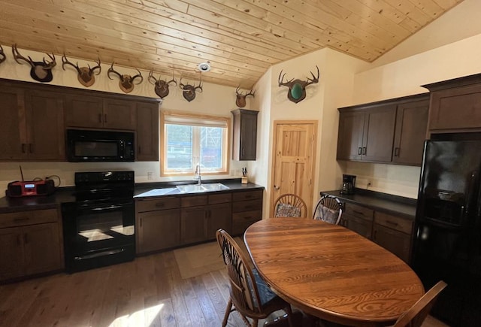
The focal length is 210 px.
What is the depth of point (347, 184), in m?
3.141
